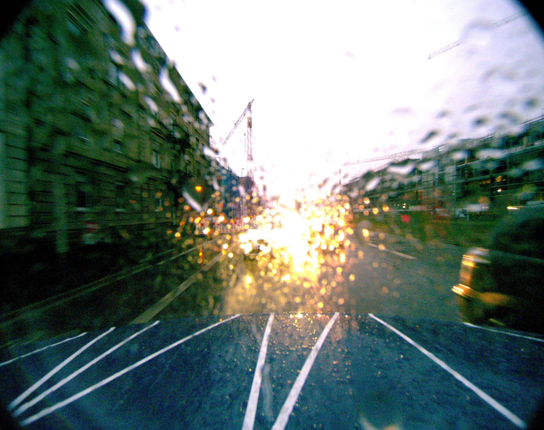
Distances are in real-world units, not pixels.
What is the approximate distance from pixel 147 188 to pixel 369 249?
15069 mm

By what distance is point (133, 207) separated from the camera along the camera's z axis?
12.8m

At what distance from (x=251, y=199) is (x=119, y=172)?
2857cm

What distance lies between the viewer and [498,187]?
3958 cm

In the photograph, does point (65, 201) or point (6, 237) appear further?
point (65, 201)

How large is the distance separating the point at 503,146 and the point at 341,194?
43501 mm

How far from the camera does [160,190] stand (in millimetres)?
15803

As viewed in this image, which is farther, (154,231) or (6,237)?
(154,231)

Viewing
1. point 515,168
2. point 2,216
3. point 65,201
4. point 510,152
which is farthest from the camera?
point 515,168

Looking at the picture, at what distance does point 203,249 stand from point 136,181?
6.52 m

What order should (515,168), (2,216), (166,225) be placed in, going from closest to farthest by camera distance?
(2,216)
(166,225)
(515,168)

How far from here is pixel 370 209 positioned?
79898mm

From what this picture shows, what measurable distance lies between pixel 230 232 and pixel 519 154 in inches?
2258

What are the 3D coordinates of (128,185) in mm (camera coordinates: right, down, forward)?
(-9440, -2047, 12500)

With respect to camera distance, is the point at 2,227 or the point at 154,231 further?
the point at 154,231

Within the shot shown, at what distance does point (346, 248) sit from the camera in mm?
8223

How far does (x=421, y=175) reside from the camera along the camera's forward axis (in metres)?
60.1

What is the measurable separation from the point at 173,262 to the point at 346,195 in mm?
24176

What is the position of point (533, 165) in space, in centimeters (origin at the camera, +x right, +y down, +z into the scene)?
(4652, -913, 3418)

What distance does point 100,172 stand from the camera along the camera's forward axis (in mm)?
10379

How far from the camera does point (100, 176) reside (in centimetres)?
1037

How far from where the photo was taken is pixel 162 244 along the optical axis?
10806 millimetres

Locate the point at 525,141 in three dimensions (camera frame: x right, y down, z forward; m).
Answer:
(46.41, -13.85, 35.06)
